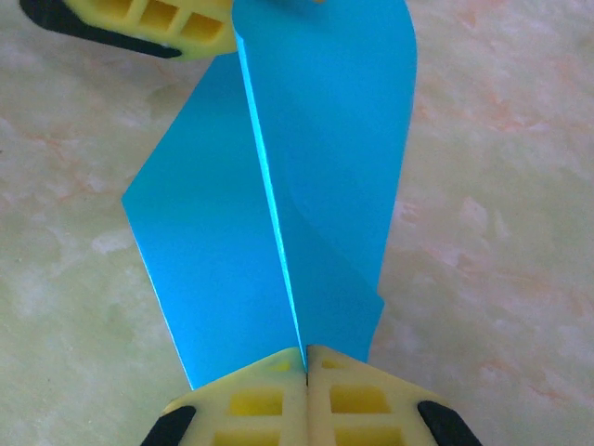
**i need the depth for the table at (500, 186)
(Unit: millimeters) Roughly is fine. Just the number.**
170

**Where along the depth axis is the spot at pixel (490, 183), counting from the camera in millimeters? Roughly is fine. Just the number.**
169

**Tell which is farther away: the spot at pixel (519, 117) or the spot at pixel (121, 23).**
spot at pixel (519, 117)

